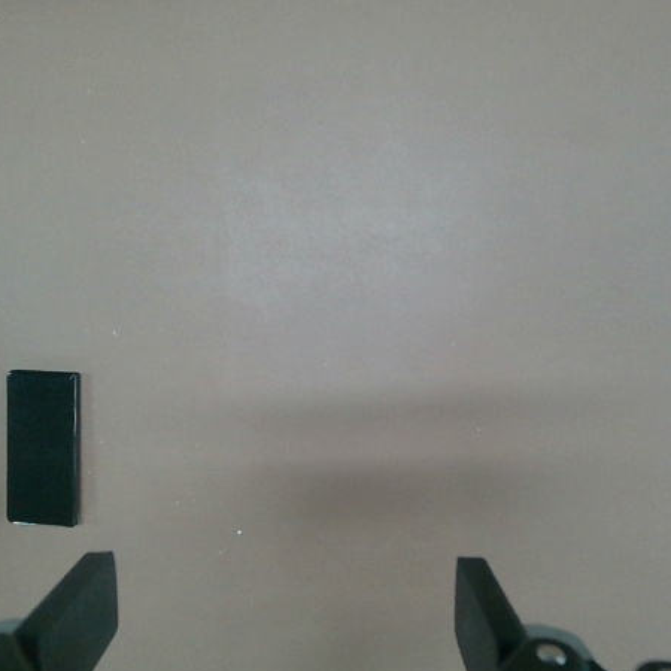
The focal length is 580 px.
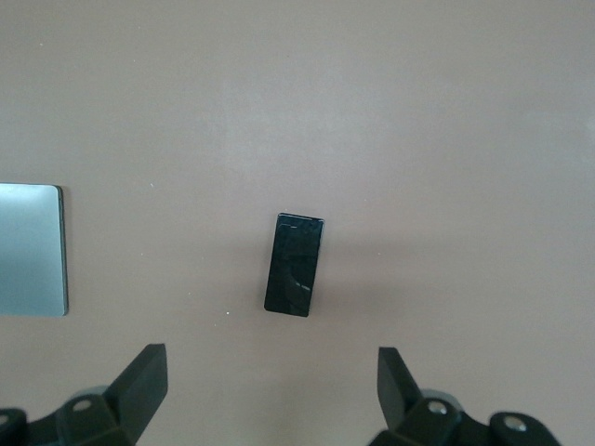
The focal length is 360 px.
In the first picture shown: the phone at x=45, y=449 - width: 7.4 centimeters
